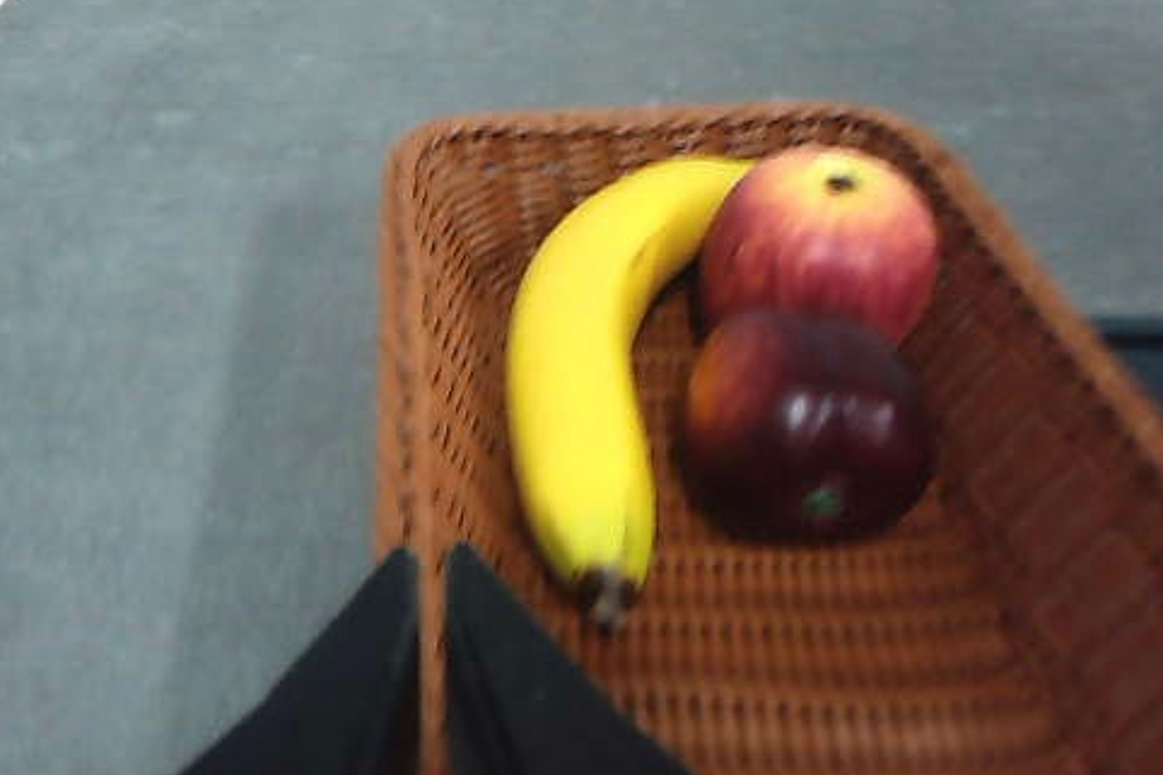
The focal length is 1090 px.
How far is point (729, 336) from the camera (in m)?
0.301
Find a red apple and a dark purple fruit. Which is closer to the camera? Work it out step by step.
Red apple: pixel (821, 235), depth ≈ 32.3 cm
Dark purple fruit: pixel (807, 426), depth ≈ 28.0 cm
Depths: 28.0 < 32.3
Answer: dark purple fruit
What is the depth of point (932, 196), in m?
0.366
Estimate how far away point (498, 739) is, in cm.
8.5
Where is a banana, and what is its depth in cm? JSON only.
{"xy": [575, 387], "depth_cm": 30.4}
